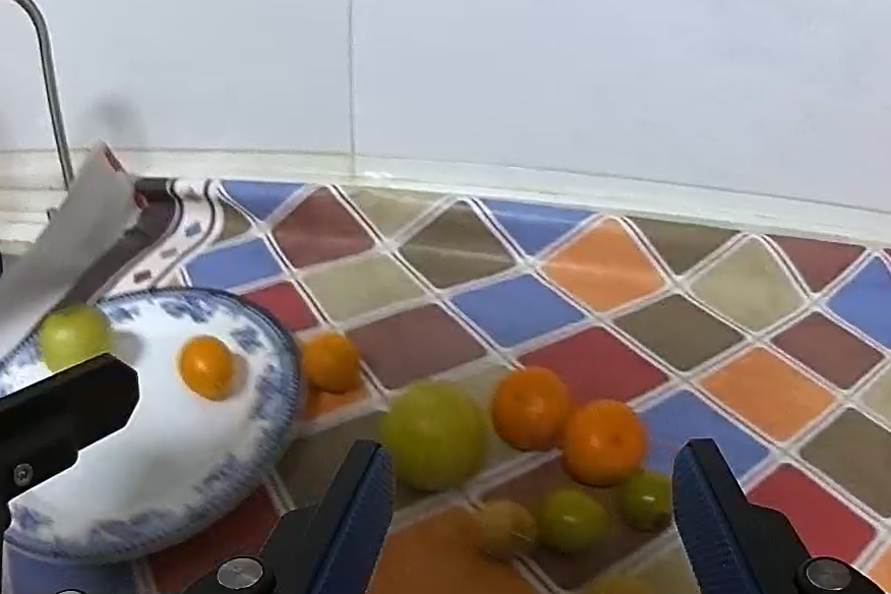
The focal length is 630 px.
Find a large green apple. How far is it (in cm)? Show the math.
Position in the image: (435, 435)
Edge pixels: (413, 383), (460, 485)
Size in pixels = sqrt((460 - 413)^2 + (485 - 383)^2) = 112 px
Physical size ≈ 5.1 cm
Distance = focal length * physical size / size in pixels = 630 * 5.1 / 112 = 28.7 cm
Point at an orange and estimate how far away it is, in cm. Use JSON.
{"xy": [206, 367], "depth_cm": 30.6}
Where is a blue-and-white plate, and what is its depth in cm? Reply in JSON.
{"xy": [149, 479], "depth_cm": 25.8}
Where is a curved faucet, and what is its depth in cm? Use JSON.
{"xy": [50, 73], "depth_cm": 35.0}
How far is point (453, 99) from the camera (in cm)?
45.1
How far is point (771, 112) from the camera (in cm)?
43.8
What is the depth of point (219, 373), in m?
0.309
